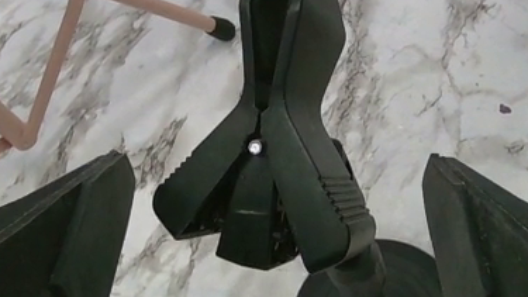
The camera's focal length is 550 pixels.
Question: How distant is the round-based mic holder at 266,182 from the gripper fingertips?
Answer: 2.0 cm

